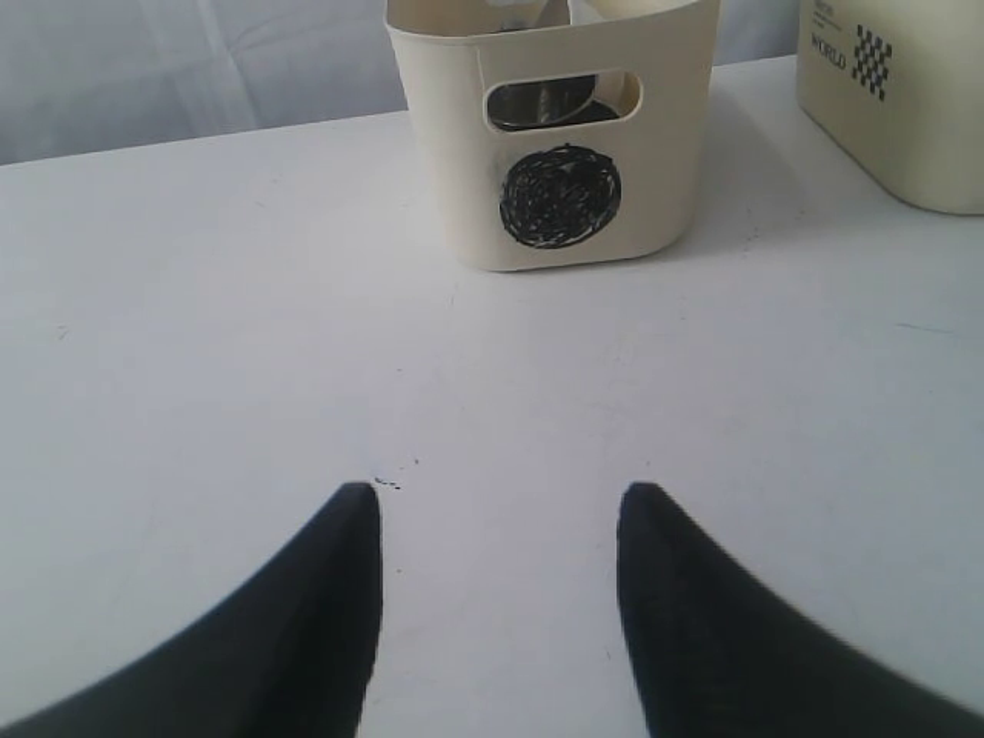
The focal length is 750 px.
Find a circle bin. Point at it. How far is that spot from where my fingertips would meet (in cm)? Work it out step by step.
Where the fingertips would meet: at (499, 536), depth ≈ 12.0 cm
Circle bin: at (575, 191), depth ≈ 38.6 cm
Forward = object depth - fingertip depth = 38.6 - 12.0 = 26.6 cm
Right of the fingertips ≈ 4.3 cm
Down from the fingertips ≈ -10.5 cm
Distance = √(forward² + right² + down²) = √(26.6² + 4.3² + (-10.5)²) = 28.9 cm
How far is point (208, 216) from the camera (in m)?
0.56
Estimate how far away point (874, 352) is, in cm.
35.2
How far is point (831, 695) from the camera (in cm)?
6.5
